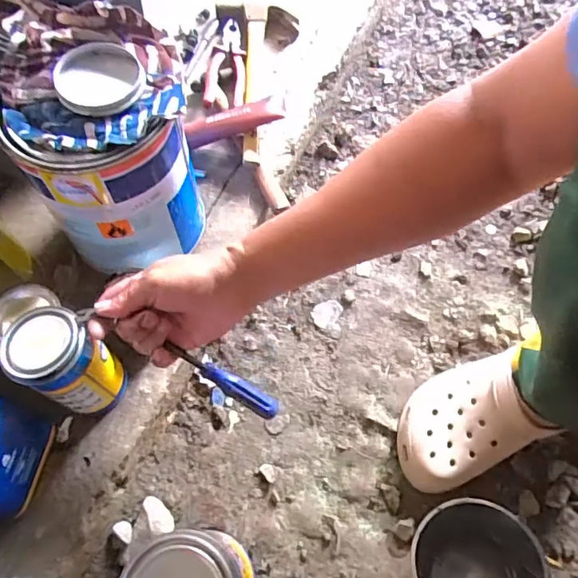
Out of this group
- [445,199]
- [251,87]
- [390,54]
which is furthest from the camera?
[390,54]

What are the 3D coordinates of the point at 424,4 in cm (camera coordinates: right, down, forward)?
(25.1, -52.9, 94.6)

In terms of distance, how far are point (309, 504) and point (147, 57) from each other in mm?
498

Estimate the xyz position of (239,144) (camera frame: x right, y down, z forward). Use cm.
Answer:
(-6.9, -20.0, 70.3)

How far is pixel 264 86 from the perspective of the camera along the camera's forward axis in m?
0.740

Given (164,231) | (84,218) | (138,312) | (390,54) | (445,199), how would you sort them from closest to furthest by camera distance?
(445,199) < (138,312) < (84,218) < (164,231) < (390,54)

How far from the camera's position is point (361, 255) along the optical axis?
43.0 centimetres

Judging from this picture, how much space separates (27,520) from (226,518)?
20.2cm

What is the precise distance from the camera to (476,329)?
0.658 m

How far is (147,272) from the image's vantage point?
1.460 feet

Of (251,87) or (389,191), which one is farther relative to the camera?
(251,87)

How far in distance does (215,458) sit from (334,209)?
0.344m

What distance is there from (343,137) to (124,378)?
0.478 meters

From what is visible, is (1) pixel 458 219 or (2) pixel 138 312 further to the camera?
(2) pixel 138 312

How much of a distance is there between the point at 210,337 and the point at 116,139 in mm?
196

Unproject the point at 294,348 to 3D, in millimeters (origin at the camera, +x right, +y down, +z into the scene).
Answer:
(7, 76, 648)

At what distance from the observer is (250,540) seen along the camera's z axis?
561 mm

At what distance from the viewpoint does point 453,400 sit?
0.576 m

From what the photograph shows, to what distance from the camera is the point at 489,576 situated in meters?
0.408

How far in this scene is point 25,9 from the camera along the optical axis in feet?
2.286

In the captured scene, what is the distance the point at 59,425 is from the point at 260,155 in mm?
412

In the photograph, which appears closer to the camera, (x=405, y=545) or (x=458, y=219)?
(x=458, y=219)

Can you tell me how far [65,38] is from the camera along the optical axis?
0.485 metres
